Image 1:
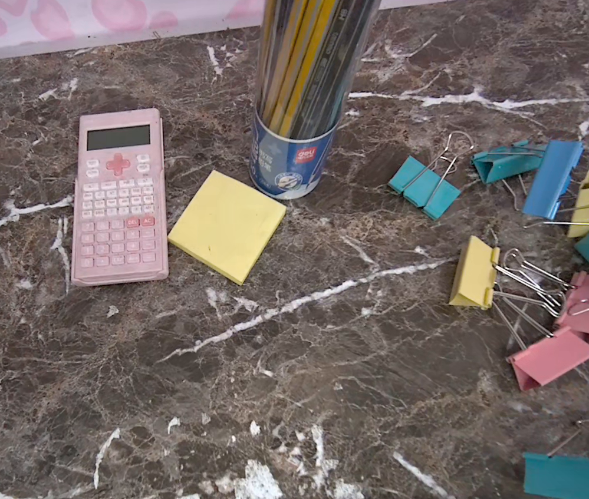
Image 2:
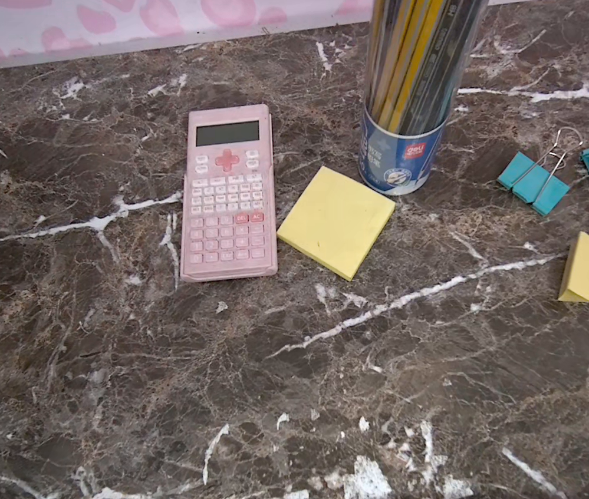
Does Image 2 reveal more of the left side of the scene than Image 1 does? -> Yes.
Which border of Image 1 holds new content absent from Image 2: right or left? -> Right.
